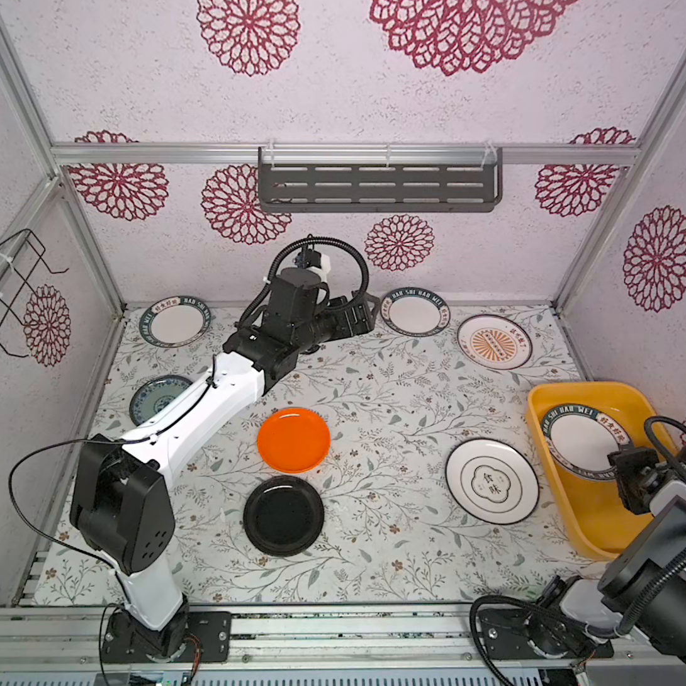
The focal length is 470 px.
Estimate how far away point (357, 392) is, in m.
1.069
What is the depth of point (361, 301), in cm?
71.9
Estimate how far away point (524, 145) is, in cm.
95.8
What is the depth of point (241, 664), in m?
0.732
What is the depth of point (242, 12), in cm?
78.1
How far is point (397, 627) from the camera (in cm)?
76.5
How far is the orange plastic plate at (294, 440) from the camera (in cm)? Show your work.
Real size: about 14.8 cm
Opposite edges: (270, 415), (319, 465)
Size in pixels = sqrt((319 - 270)^2 + (465 - 415)^2) = 70 px
Depth = focal length * real size / size in pixels = 470 * 14.8 / 70 = 99.4 cm
